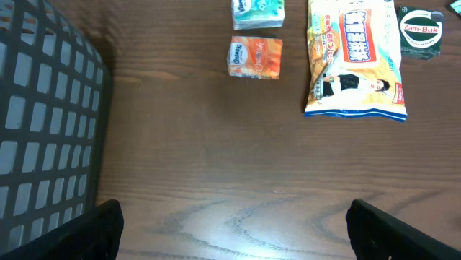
A gripper closing on the orange Kleenex pack needs an opening of about 0.073 m.
The estimated depth of the mint-green packet @ (256,14) from the camera is 0.329 m.
The vector from the mint-green packet @ (256,14) to the small dark green packet @ (420,21) has a length of 0.228 m.
The estimated depth of the small dark green packet @ (420,21) from the camera is 0.322 m.
